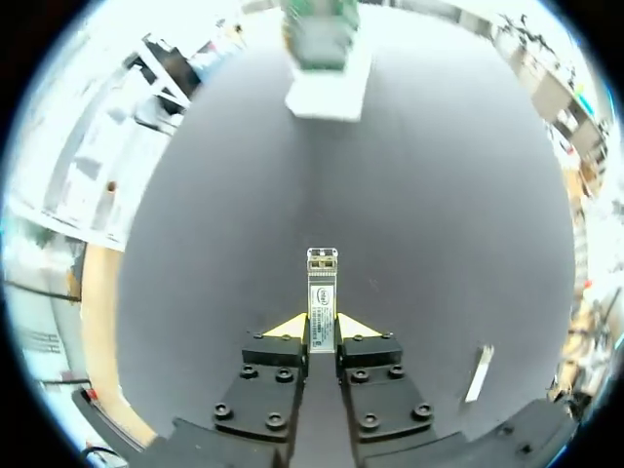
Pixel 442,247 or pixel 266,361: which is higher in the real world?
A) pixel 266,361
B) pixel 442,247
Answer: A
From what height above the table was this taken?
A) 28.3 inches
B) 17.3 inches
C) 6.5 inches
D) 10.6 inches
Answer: C
